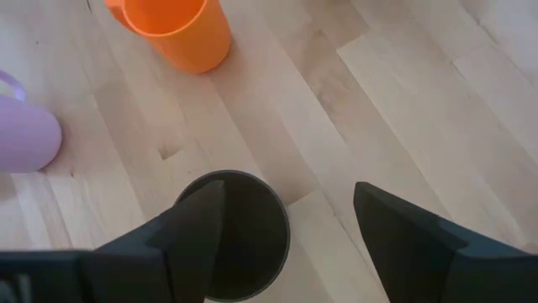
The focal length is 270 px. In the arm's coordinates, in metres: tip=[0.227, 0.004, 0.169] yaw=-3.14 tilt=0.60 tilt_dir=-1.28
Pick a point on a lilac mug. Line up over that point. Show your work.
Lilac mug: pixel (30, 130)
Going straight down, the gripper lands at: (312, 205)
Error right in the picture: about -0.295 m
Error up in the picture: about 0.076 m
Picture right, in the arm's axes = (cos(yaw), sin(yaw)) = (cos(-3.14), sin(-3.14)) = (-1.000, -0.002)
Picture up, in the arm's axes = (-sin(yaw), cos(yaw)) = (0.002, -1.000)
Move = error right * picture right + error up * picture up = -0.295 * (-1.000, -0.002) + 0.076 * (0.002, -1.000) = (0.295, -0.075) m
Target = tip + move = (0.227, 0.004) + (0.295, -0.075) = (0.522, -0.071) m
Distance to move = sqrt(0.295^2 + (-0.075)^2) = 0.304 m
Lined up already (within 0.02 m)? 0.304 >= 0.02, so no
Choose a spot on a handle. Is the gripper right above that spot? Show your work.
Handle: pixel (19, 92)
Going straight down, the gripper lands at: (312, 205)
Error right in the picture: about -0.341 m
Error up in the picture: about 0.132 m
Picture right, in the arm's axes = (cos(yaw), sin(yaw)) = (cos(-3.14), sin(-3.14)) = (-1.000, -0.002)
Picture up, in the arm's axes = (-sin(yaw), cos(yaw)) = (0.002, -1.000)
Move = error right * picture right + error up * picture up = -0.341 * (-1.000, -0.002) + 0.132 * (0.002, -1.000) = (0.341, -0.131) m
Target = tip + move = (0.227, 0.004) + (0.341, -0.131) = (0.568, -0.127) m
Distance to move = sqrt(0.341^2 + (-0.131)^2) = 0.365 m
Lined up (within 0.02 m)? 0.365 >= 0.02, so no
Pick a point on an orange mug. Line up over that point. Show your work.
Orange mug: pixel (197, 34)
Going straight down, the gripper lands at: (312, 205)
Error right in the picture: about -0.096 m
Error up in the picture: about 0.151 m
Picture right, in the arm's axes = (cos(yaw), sin(yaw)) = (cos(-3.14), sin(-3.14)) = (-1.000, -0.002)
Picture up, in the arm's axes = (-sin(yaw), cos(yaw)) = (0.002, -1.000)
Move = error right * picture right + error up * picture up = -0.096 * (-1.000, -0.002) + 0.151 * (0.002, -1.000) = (0.096, -0.151) m
Target = tip + move = (0.227, 0.004) + (0.096, -0.151) = (0.323, -0.147) m
Distance to move = sqrt(0.096^2 + (-0.151)^2) = 0.179 m
Lined up already (within 0.02 m)? 0.179 >= 0.02, so no
